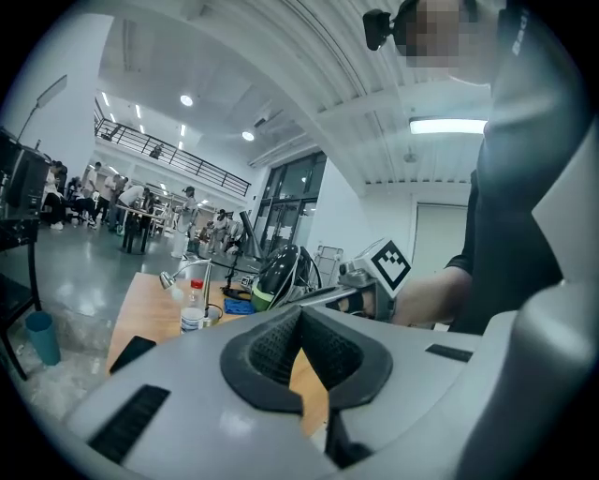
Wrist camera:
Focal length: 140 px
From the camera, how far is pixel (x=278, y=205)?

Approx. 5.30 meters

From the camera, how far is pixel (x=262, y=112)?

Approx. 3.30 meters

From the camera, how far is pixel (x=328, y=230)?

Approx. 3.31 meters

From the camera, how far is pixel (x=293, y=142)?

Approx. 4.33 meters

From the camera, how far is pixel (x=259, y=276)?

Approx. 0.74 meters

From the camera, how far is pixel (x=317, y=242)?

Approx. 3.41 meters

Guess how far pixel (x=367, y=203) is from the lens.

Approx. 2.87 meters

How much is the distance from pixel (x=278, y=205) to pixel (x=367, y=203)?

Approx. 3.38 meters

